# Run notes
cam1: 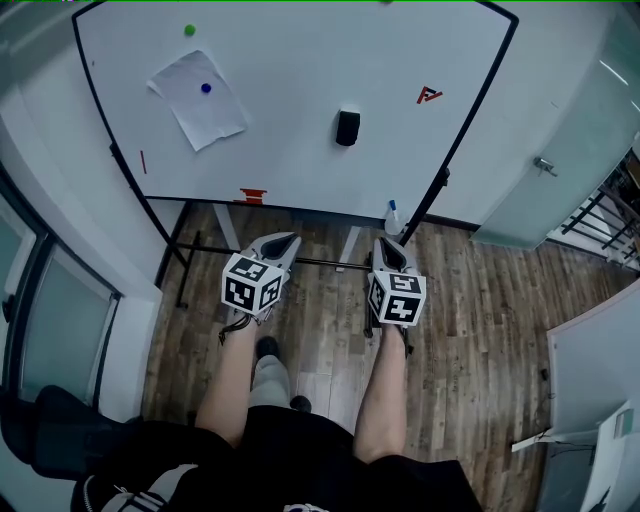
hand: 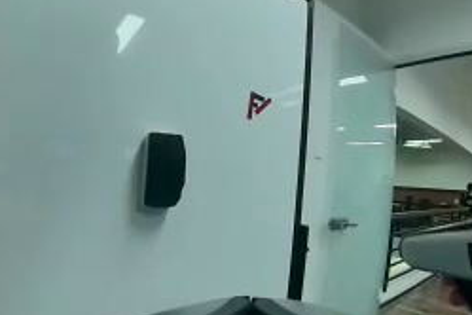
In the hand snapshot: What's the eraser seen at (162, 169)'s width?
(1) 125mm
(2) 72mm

(2) 72mm

